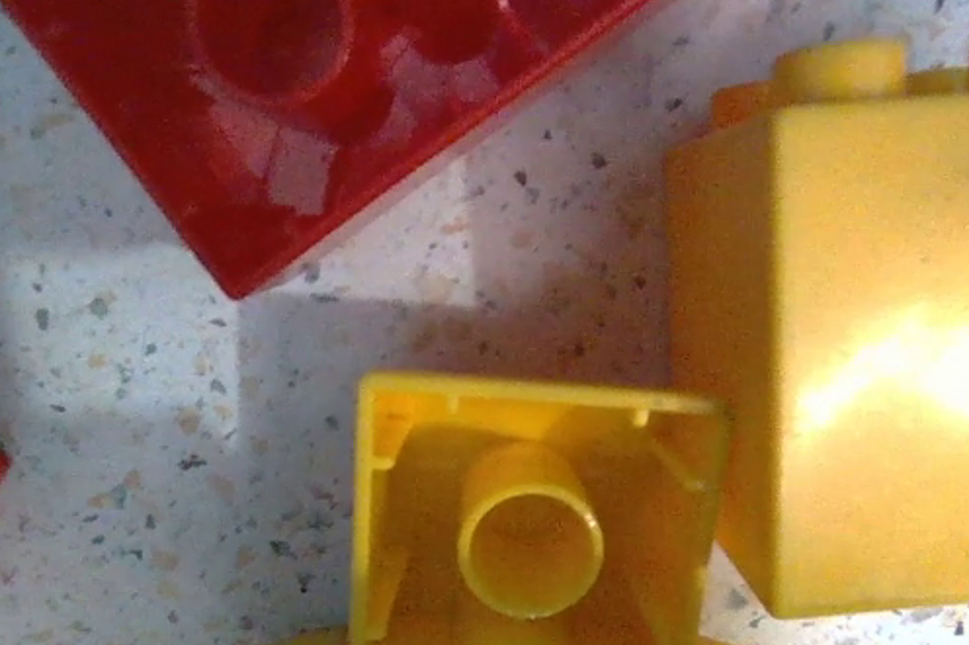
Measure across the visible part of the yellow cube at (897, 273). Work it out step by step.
True span ≈ 4.2 cm
Edges: (889, 41), (910, 606)
Span in pixels = √((910 − 889)² + (606 − 41)²) = 565 px
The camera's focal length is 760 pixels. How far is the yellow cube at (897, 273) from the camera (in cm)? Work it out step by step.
Distance = focal length × true span ÷ span in pixels = 760 × 4.2 ÷ 565 = 5.6 cm
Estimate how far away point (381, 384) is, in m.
0.065
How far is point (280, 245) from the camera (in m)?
0.062
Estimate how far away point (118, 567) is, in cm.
8.9
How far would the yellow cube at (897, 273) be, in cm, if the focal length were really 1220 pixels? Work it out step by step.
Distance = focal length × true span ÷ span in pixels = 1220 × 4.2 ÷ 565 = 9.1 cm
